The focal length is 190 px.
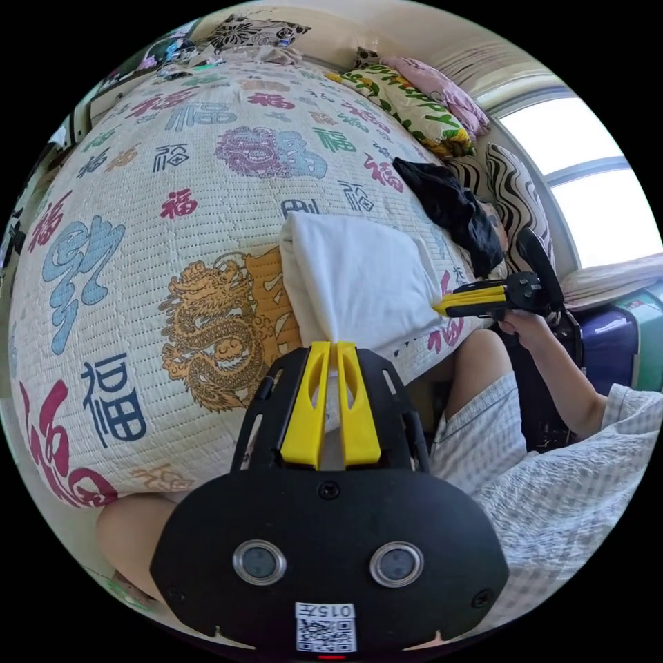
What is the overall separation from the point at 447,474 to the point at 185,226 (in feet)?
1.52

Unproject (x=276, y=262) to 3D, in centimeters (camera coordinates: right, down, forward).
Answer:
(-6.2, -8.3, 19.6)

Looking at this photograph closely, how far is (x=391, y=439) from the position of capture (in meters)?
0.06

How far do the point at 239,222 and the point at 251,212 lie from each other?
0.02 meters

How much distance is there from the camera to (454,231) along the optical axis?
401 mm

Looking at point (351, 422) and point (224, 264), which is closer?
point (351, 422)

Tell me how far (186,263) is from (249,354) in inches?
4.45

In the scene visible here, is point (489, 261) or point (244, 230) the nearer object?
point (244, 230)

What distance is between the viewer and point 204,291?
15.7cm

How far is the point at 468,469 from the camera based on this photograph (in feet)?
0.66

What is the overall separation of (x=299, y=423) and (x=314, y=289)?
0.386ft

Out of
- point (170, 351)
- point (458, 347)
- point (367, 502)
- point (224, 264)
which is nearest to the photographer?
point (367, 502)

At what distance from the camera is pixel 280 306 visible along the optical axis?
195 mm

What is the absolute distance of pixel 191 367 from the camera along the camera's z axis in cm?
14.2

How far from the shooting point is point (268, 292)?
190 mm

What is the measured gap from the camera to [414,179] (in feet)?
1.13

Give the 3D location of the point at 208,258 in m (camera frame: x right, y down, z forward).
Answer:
(-0.126, -0.080, 0.161)

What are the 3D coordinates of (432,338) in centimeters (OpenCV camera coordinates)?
(17.7, 0.0, 31.8)

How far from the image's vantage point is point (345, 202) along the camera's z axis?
25.0 centimetres

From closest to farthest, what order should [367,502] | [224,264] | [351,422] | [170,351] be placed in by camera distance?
[367,502], [351,422], [170,351], [224,264]

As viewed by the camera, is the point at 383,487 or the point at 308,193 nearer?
the point at 383,487

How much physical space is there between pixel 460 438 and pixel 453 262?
15.12 inches

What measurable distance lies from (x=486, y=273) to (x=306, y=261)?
60.7 cm
